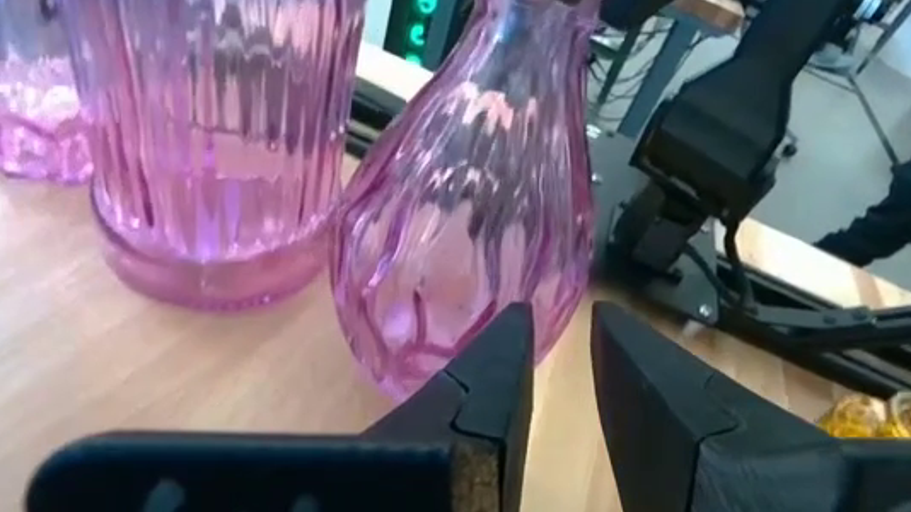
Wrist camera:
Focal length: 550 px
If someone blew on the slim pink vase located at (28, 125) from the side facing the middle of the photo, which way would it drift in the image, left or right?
left

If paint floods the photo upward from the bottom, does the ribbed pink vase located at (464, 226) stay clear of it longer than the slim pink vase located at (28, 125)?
no

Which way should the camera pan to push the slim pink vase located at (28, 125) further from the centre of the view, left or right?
right

